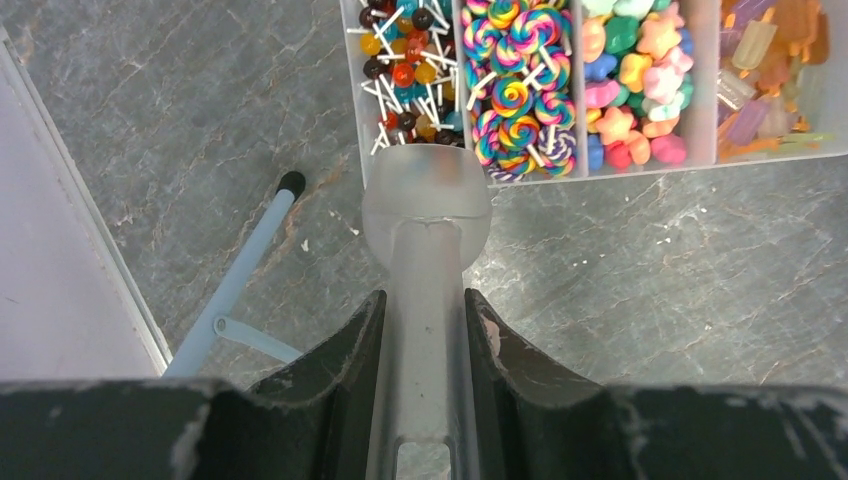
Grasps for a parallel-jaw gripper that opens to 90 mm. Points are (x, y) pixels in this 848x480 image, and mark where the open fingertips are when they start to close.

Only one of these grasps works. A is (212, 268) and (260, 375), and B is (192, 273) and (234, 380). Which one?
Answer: B

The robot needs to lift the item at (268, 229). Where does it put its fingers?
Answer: [[199, 270], [222, 380]]

